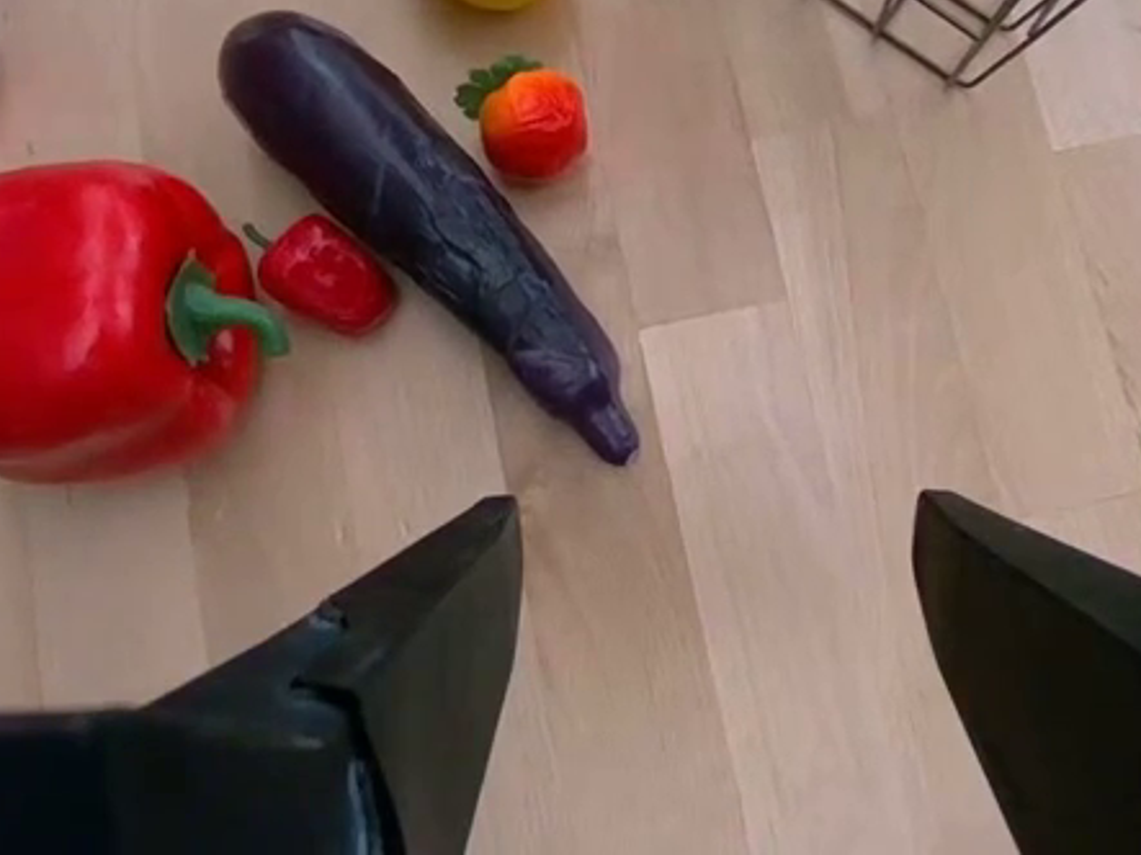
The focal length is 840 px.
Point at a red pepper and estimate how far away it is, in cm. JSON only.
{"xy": [34, 315], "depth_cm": 18.7}
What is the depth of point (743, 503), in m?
0.251
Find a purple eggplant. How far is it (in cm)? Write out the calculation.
Location: (418, 199)
Edges: (240, 22), (628, 410)
Apparent size = sqrt((628 - 240)**2 + (410 - 22)**2) = 549 px
Real size ~ 15.3 cm
Distance = focal length * real size / apparent size = 840 * 15.3 / 549 = 23.4 cm
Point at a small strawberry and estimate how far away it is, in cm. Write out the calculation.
Location: (531, 117)
Edges: (500, 62), (561, 173)
Apparent size = sqrt((561 - 500)**2 + (173 - 62)**2) = 127 px
Real size ~ 3.6 cm
Distance = focal length * real size / apparent size = 840 * 3.6 / 127 = 23.8 cm
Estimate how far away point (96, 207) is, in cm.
19.4
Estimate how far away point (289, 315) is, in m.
0.258
